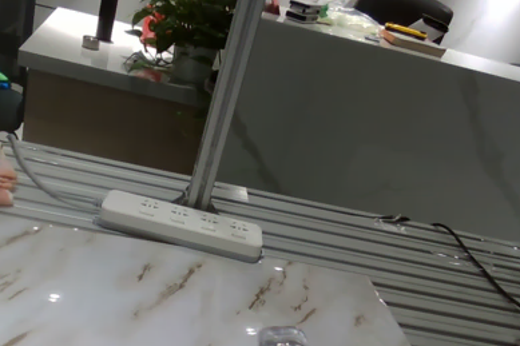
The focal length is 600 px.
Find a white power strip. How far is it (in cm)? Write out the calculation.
Position in the image: (133, 214)
Opposite edges: (102, 206), (261, 244)
Apparent span = sqrt((261 - 102)^2 + (244 - 206)^2) = 163 px
True span: about 21.8 cm
Distance = focal length * true span / apparent span = 600 * 21.8 / 163 = 80.2 cm
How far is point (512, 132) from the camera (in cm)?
192.2
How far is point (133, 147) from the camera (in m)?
2.24
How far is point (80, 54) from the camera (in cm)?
209.6
